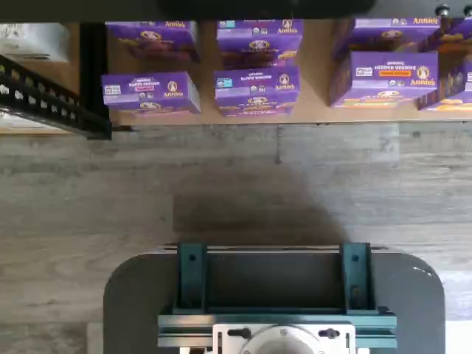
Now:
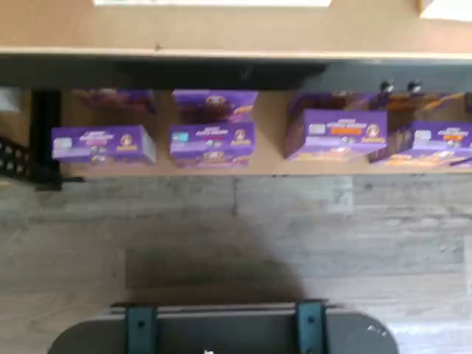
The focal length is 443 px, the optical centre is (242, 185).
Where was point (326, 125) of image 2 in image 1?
[373, 68]
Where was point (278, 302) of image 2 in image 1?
[320, 248]
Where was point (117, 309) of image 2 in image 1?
[169, 246]
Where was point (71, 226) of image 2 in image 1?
[122, 174]
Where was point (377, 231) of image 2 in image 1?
[423, 180]
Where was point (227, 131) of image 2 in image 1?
[271, 76]
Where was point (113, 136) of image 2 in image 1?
[159, 83]
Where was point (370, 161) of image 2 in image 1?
[419, 106]
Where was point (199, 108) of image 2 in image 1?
[243, 54]
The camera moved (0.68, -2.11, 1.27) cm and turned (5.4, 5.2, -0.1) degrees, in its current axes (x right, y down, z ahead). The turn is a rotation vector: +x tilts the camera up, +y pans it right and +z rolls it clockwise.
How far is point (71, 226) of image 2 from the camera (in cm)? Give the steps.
Match in image 1: (122, 174)
Lens distortion: small
With the camera's turn undone = (122, 174) rotated by (-5.4, -5.2, 0.1) degrees = (77, 216)
Parallax in y = 216 - 226 = -10 px
Pixels from centre = 216 - 185 = 31 px
Depth = (focal length * move down - pixels from centre * move ahead) / parallax = (443 * (-2.11) - 31 * 1.27) / (-10) = (-934.73 - 39.37) / (-10) = -974.1 / (-10) = 97.4 cm
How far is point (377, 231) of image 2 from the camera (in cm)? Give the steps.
Match in image 1: (423, 180)
Lens distortion: small
With the camera's turn undone = (423, 180) rotated by (-5.4, -5.2, 0.1) degrees = (378, 222)
Parallax in y = 222 - 231 = -9 px, too small to triangulate
Estimated depth ≈ 101.4 cm
